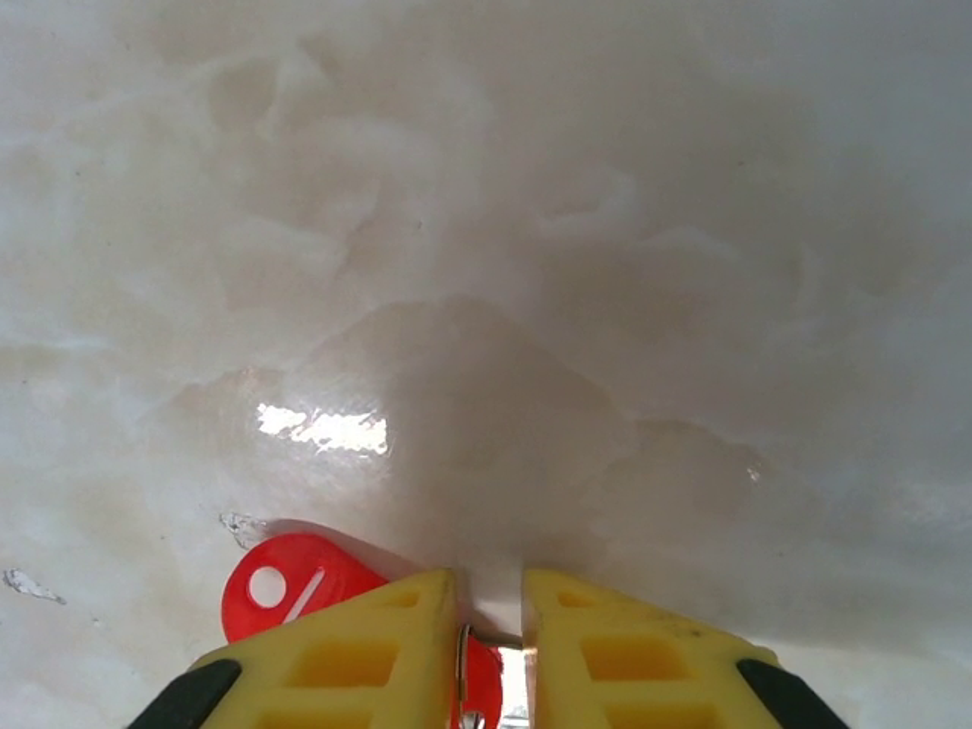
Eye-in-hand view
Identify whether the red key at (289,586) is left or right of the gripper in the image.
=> left
